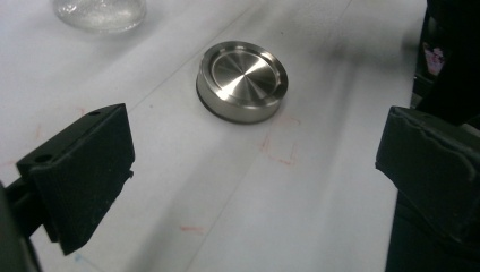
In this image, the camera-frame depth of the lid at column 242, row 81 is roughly 189 millimeters.
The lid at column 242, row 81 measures 68 millimeters across.
